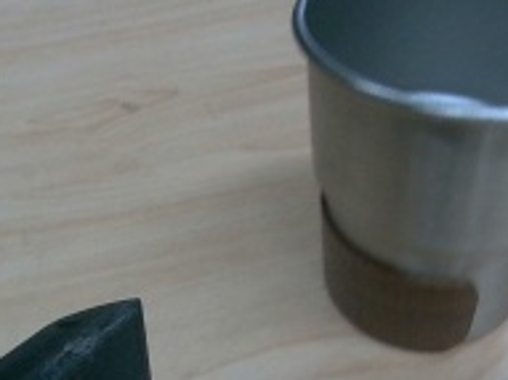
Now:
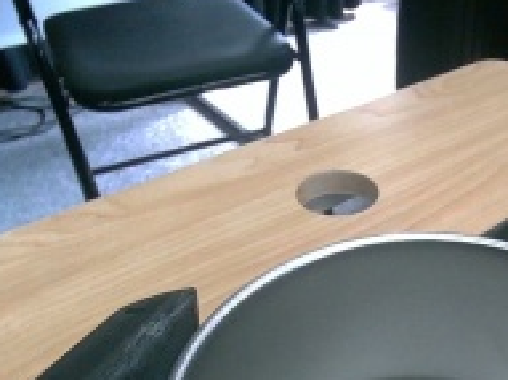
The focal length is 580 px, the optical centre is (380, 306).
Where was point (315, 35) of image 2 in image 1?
out of view
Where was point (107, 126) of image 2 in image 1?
out of view
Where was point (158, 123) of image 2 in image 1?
out of view
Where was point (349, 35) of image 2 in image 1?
out of view
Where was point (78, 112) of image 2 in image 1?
out of view
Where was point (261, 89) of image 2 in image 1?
out of view
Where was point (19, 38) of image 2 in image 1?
out of view
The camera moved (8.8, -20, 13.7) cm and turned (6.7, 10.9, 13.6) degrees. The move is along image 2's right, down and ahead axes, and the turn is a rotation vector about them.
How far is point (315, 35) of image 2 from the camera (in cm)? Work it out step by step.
Match in image 1: out of view, so can't triangulate
Estimated depth ≈ 222.1 cm
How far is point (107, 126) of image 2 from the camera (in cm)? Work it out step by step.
Match in image 1: out of view, so can't triangulate
Estimated depth ≈ 162.7 cm
